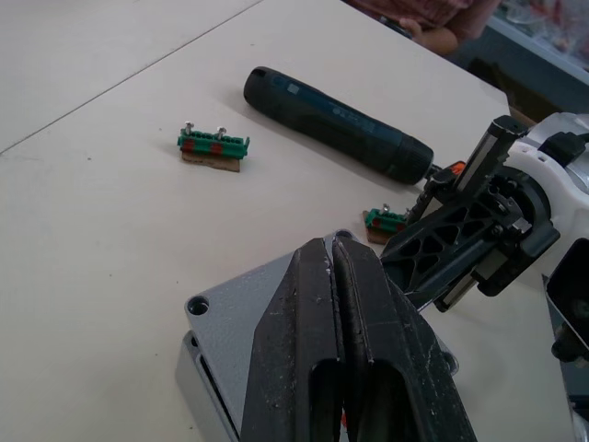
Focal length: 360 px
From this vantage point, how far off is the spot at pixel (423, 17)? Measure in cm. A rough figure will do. Approximately 89 centimeters
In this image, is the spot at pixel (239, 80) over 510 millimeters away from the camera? No
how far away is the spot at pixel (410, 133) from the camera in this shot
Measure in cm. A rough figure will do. Approximately 39 centimeters
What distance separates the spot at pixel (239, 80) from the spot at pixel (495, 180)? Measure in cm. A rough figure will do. Approximately 25 centimeters
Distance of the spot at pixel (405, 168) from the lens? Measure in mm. Approximately 308 millimeters
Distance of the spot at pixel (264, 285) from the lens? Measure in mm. Approximately 154 millimeters
